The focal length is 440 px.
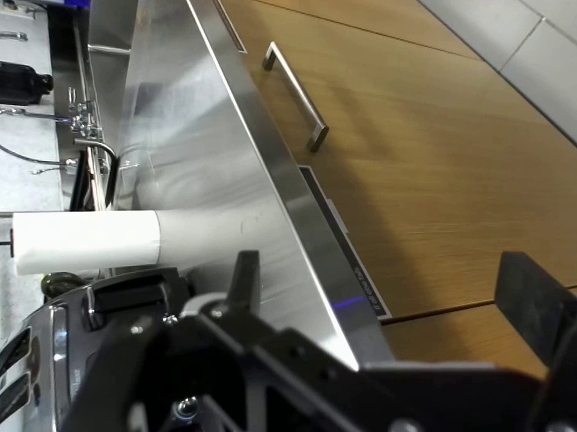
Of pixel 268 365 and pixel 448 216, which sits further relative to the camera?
pixel 448 216

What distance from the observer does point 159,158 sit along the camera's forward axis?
2.308 ft

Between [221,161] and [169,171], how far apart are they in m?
0.197

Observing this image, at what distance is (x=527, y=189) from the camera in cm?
64.3

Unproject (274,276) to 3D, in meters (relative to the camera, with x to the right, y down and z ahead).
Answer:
(-0.012, 0.053, 0.386)

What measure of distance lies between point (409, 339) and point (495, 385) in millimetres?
271

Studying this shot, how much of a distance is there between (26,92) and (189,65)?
1.027m

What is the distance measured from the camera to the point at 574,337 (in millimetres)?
96

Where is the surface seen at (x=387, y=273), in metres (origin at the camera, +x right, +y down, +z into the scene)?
(0.089, 0.052, 0.395)

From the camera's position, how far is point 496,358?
0.368 meters

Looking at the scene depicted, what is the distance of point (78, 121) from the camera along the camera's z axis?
1.254 meters

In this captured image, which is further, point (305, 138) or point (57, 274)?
point (57, 274)

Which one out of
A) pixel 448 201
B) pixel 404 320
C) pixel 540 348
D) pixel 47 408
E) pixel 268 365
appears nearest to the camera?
pixel 268 365

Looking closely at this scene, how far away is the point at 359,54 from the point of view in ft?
2.538

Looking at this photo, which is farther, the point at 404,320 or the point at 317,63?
the point at 317,63

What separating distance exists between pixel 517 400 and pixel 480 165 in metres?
0.609

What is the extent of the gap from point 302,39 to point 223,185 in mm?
355

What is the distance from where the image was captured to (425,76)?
82.6 centimetres

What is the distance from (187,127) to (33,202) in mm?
822

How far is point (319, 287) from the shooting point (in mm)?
329

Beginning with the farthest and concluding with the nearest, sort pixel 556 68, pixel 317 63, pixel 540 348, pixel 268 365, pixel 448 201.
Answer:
pixel 556 68, pixel 317 63, pixel 448 201, pixel 540 348, pixel 268 365

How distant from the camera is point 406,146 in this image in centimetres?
58.7

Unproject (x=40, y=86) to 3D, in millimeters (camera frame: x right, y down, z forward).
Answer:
(-760, -399, 1364)
